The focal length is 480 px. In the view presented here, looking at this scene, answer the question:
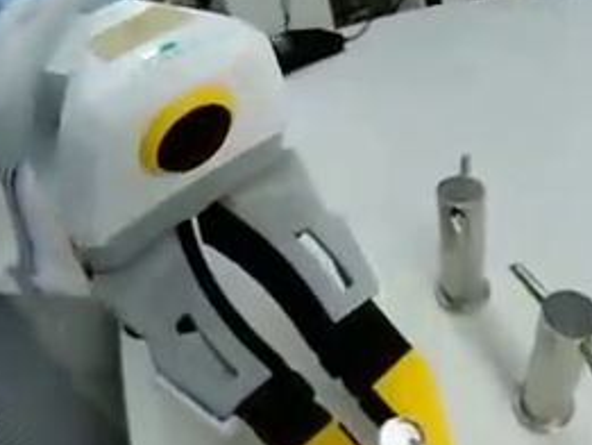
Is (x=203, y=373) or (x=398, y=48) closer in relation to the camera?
(x=203, y=373)

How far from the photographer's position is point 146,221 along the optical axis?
0.455 ft

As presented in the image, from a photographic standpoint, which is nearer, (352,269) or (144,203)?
(144,203)

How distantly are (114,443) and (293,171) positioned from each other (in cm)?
17.6

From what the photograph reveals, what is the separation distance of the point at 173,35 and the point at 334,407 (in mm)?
158

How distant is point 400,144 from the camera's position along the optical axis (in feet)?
1.082

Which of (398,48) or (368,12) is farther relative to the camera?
(368,12)

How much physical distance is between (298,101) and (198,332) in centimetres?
31.7

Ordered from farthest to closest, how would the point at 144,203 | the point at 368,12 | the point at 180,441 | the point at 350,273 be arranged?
the point at 368,12, the point at 180,441, the point at 350,273, the point at 144,203

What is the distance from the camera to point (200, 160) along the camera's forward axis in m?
0.128

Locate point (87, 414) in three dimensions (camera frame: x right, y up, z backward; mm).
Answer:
(-119, -95, -232)

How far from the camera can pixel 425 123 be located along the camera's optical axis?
0.343 meters

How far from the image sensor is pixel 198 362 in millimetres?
140

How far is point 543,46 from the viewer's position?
0.418 metres

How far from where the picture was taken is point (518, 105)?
336 mm

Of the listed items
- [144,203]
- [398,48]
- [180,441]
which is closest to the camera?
[144,203]

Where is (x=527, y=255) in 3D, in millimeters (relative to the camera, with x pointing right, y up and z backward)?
(117, -13, -226)

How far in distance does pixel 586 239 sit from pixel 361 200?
133 mm

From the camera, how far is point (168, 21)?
0.115 metres

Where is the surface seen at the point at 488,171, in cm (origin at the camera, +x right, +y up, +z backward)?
(11.7, 3.6, -28.3)

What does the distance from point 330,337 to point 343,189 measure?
16.7cm

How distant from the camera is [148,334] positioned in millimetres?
142

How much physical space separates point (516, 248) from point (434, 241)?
44 mm
